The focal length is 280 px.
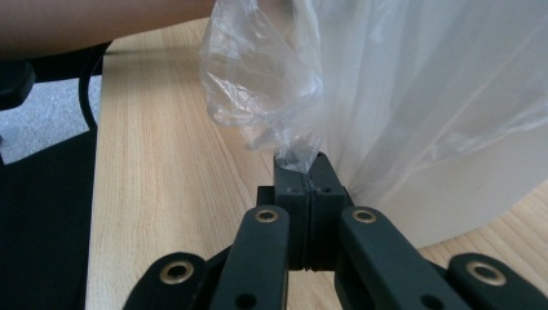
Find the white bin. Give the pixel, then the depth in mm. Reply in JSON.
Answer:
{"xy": [454, 199], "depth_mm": 111}

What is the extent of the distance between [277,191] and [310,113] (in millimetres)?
39

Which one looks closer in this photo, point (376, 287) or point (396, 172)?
point (376, 287)

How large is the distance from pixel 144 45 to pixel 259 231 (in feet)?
1.041

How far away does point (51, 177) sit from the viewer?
268 millimetres

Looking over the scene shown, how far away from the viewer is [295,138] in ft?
0.352

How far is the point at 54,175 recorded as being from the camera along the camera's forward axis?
0.271 m

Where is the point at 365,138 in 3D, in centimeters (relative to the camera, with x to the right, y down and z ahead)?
(3.3, -0.6, 9.9)

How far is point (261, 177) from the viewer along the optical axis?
0.594 feet

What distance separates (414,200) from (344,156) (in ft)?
0.102

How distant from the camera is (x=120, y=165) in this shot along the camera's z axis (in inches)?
7.36

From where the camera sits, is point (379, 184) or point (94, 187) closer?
point (379, 184)

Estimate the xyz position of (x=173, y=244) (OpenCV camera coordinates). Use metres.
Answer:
(-0.053, 0.047, 0.149)

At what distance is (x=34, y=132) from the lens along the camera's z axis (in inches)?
45.49

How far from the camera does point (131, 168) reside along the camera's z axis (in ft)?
0.608

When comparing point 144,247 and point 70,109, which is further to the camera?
point 70,109

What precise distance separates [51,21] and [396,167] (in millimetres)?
276

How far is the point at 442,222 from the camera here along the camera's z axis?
126 millimetres
